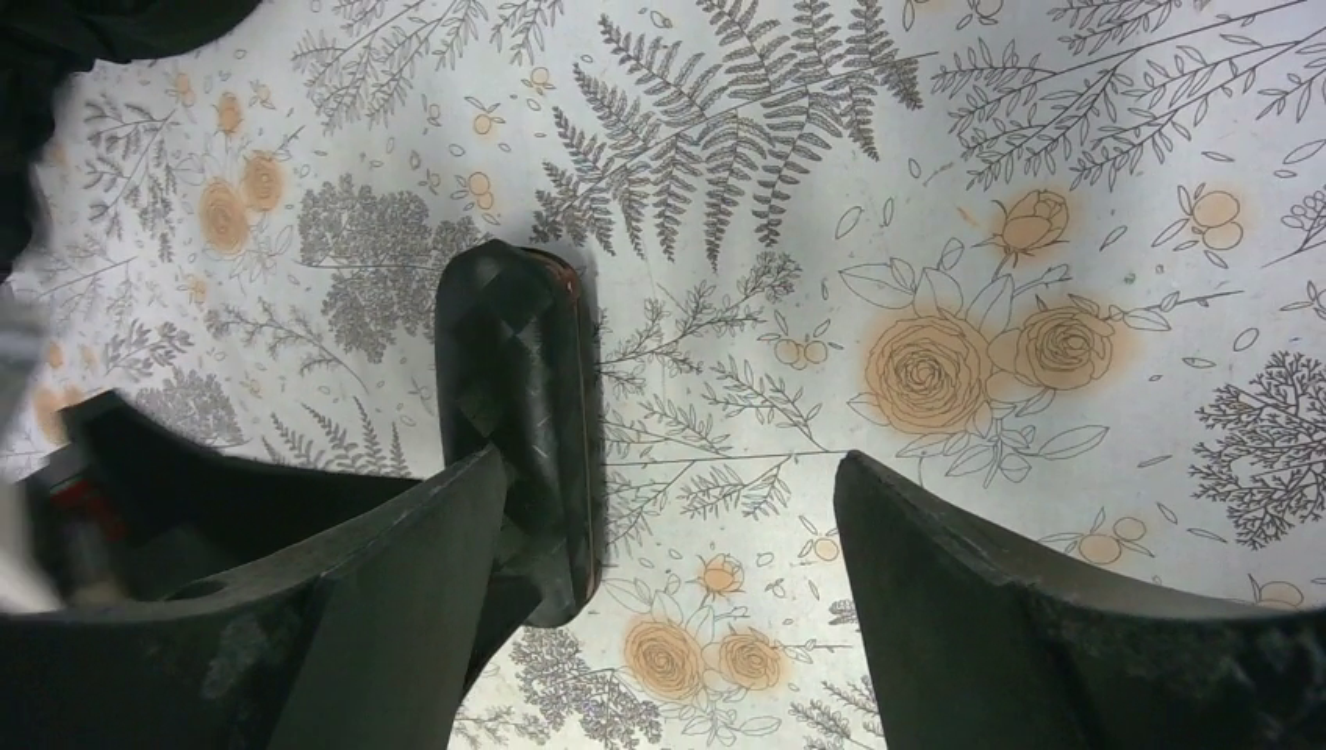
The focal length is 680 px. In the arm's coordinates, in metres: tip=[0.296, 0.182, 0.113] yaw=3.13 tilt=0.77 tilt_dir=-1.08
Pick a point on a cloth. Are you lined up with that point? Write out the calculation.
Cloth: at (937, 219)
Where the gripper would land if lowered straight down: (798, 372)
Offset right in the picture ≈ 0.043 m
Offset up in the picture ≈ 0.054 m
Picture right, in the arm's axes = (cos(yaw), sin(yaw)) = (cos(3.13), sin(3.13)) = (-1.000, 0.012)
Picture up, in the arm's axes = (-sin(yaw), cos(yaw)) = (-0.012, -1.000)
Move = offset right * picture right + offset up * picture up = 0.043 * (-1.000, 0.012) + 0.054 * (-0.012, -1.000) = (-0.044, -0.053) m
Target = tip + move = (0.296, 0.182) + (-0.044, -0.053) = (0.252, 0.129) m
Length of the move = sqrt((-0.044)^2 + (-0.053)^2) = 0.069 m
Lined up (within 0.02 m)? 0.069 >= 0.02, so no
